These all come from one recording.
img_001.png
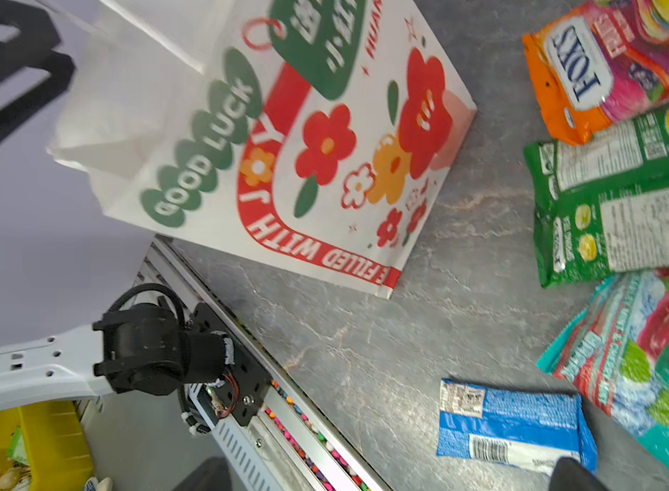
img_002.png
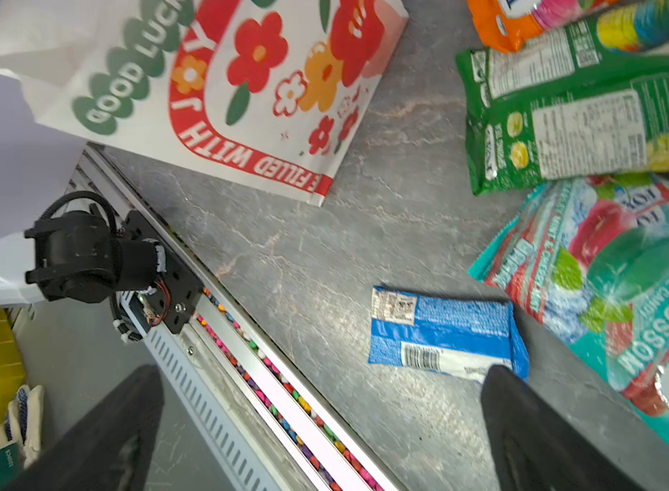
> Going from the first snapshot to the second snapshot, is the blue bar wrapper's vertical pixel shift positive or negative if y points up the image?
positive
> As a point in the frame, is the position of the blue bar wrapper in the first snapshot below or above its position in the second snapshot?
below
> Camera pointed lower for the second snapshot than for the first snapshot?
yes
